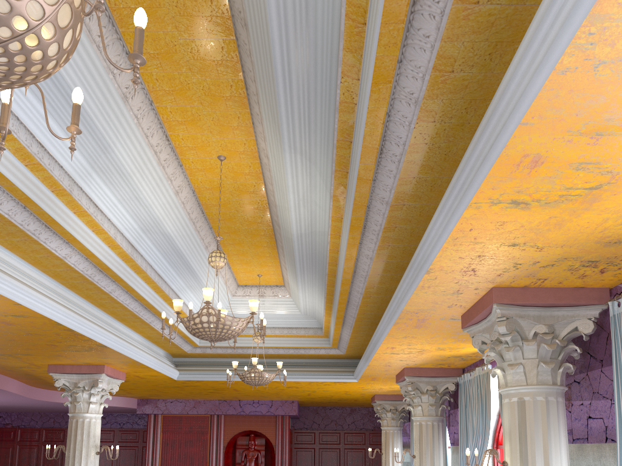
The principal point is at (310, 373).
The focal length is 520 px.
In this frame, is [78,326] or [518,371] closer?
[518,371]

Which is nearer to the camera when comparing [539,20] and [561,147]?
[539,20]

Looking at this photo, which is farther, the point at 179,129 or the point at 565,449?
the point at 179,129

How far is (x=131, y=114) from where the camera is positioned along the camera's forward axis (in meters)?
4.68

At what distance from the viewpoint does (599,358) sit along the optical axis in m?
4.92

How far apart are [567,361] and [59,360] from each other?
7.93m

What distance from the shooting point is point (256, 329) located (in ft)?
35.7

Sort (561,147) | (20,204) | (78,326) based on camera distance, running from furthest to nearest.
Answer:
1. (78,326)
2. (20,204)
3. (561,147)

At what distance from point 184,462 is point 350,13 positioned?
1486 centimetres

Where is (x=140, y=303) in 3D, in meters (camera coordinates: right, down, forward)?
(-2.54, -1.03, 7.76)

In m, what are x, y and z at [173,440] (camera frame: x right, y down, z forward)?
(-4.33, 2.13, 16.37)

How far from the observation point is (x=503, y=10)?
2.42m

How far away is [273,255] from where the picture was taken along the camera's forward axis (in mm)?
8645

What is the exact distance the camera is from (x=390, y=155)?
12.1 ft

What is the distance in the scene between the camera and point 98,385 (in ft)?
31.2

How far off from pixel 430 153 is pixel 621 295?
2.14 meters

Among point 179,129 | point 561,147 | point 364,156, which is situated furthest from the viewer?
point 179,129

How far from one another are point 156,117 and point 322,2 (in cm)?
250

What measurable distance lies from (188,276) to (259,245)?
123 centimetres

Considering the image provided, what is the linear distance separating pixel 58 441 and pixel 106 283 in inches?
537

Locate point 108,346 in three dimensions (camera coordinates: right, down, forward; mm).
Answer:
(-3019, -387, 7752)

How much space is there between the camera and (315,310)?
1008cm

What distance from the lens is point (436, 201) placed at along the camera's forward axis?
4.27m
